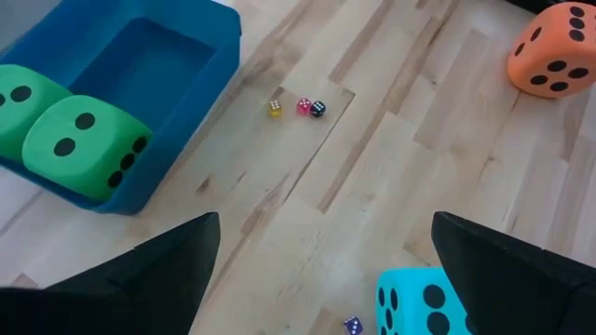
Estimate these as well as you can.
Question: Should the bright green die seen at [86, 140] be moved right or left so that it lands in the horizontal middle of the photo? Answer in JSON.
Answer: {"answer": "right"}

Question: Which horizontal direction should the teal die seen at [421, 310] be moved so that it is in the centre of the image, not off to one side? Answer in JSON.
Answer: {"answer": "left"}

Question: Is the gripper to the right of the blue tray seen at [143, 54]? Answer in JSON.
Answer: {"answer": true}

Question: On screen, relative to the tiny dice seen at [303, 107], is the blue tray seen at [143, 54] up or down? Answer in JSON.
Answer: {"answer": "up"}

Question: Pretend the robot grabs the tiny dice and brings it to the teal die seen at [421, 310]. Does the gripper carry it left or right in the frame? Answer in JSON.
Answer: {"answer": "right"}

